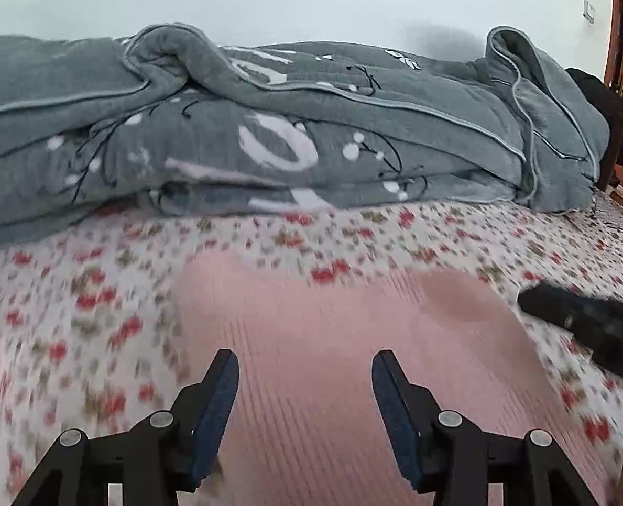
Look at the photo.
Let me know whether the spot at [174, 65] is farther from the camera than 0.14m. yes
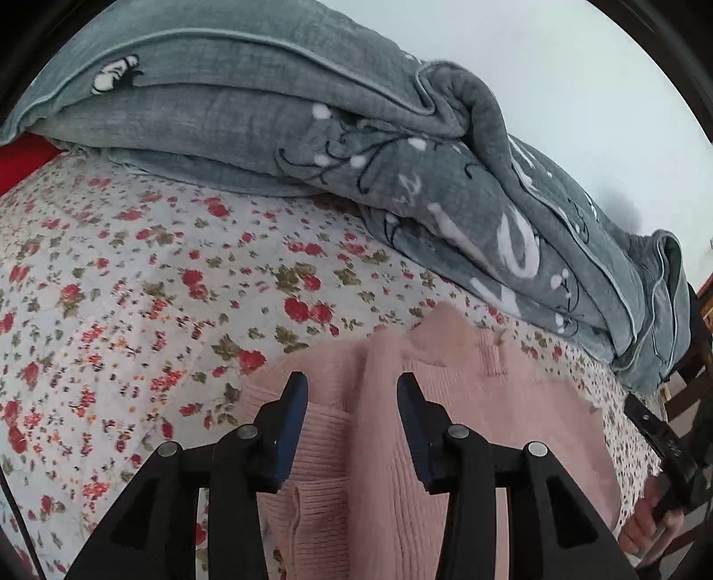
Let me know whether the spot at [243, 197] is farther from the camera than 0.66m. no
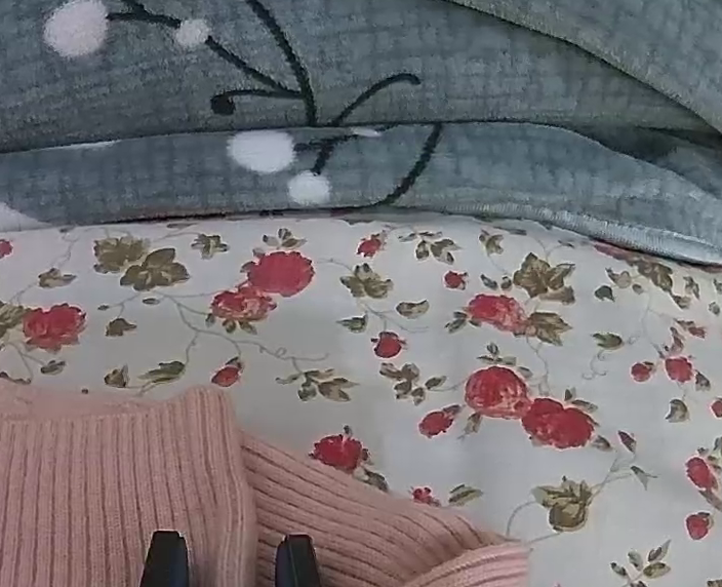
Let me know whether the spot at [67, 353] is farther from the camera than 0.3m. no
